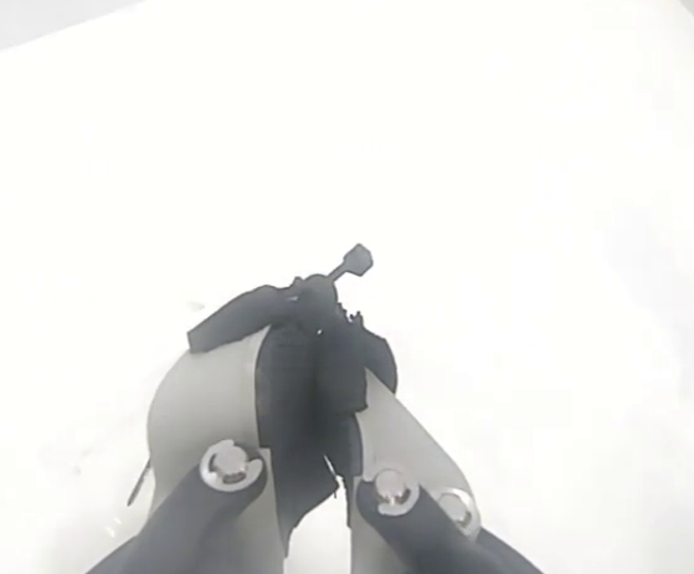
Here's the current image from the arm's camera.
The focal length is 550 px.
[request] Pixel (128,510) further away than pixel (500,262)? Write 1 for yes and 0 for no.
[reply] 0
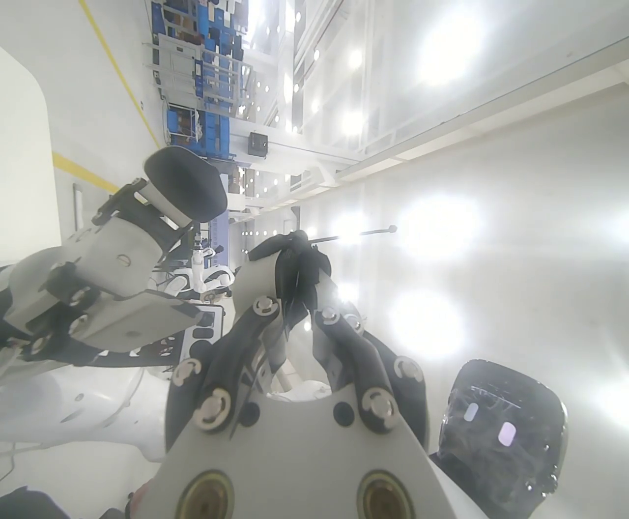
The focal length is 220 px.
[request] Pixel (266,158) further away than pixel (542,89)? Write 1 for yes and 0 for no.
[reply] 1
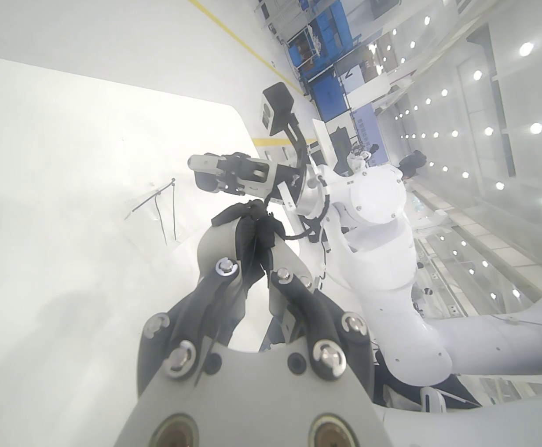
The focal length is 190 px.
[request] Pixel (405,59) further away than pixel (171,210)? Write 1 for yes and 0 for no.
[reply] 1
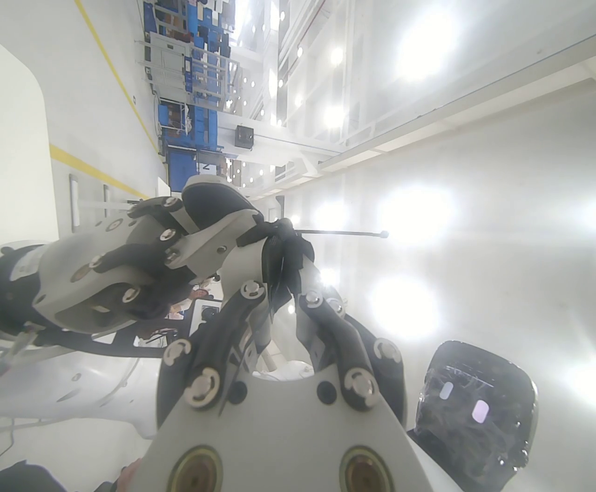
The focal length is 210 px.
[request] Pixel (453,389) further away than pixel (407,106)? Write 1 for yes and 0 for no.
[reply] 0
